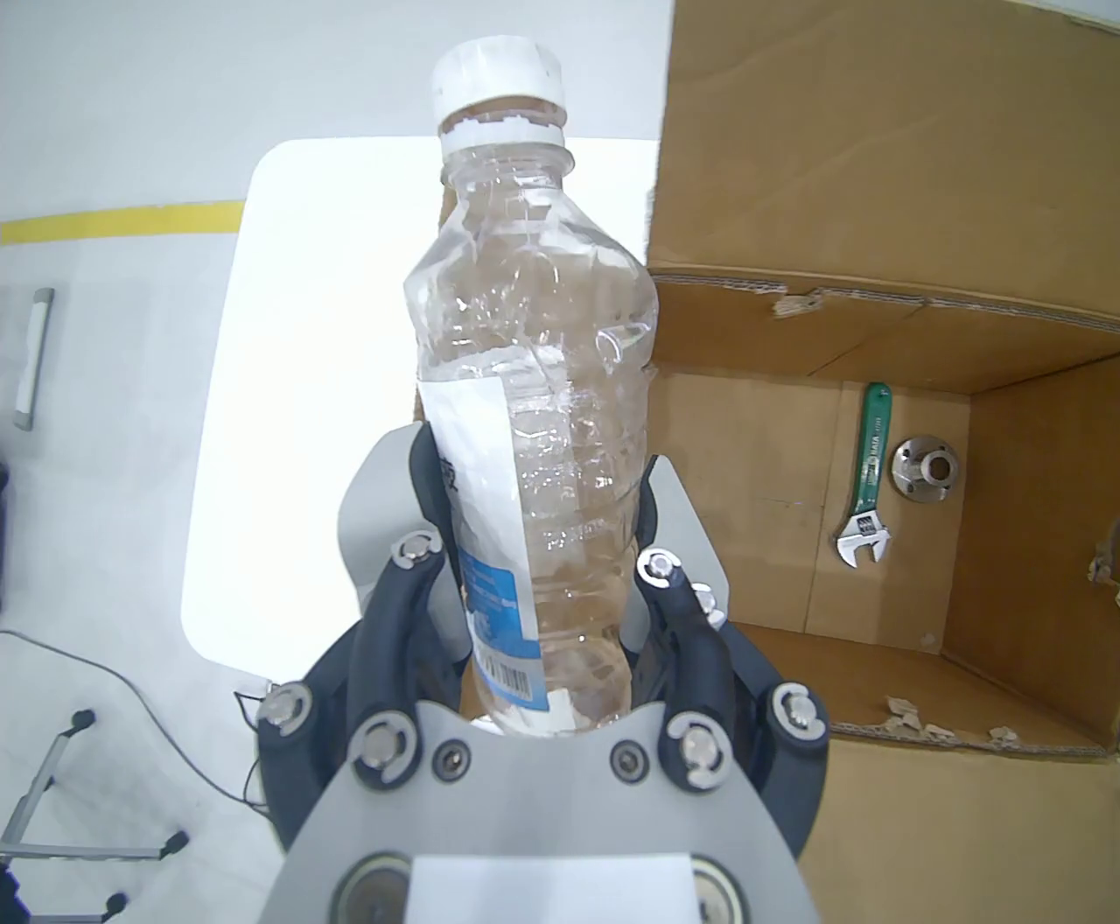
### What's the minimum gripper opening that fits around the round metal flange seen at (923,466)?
That'd be about 5.4 cm.

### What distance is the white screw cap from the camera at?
About 8.8 cm from the camera.

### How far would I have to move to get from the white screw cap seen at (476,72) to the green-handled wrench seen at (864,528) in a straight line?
Approximately 41.0 cm.

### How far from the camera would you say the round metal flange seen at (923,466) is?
It's roughly 33.2 cm from the lens.

